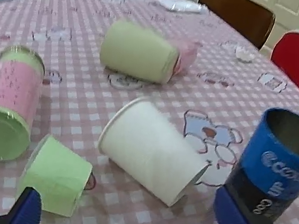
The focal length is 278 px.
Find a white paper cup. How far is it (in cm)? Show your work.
Position in the image: (153, 151)
Edges: (113, 116), (189, 183)
Span in pixels = √((189 − 113)² + (183 − 116)²) = 101 px
Actual span ≈ 8.8 cm
Depth = focal length × actual span / span in pixels = 278 × 8.8 / 101 = 24.2 cm
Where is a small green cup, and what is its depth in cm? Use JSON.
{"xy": [57, 173], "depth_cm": 19.8}
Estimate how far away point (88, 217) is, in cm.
23.1
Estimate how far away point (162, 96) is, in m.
0.402
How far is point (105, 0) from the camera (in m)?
0.775
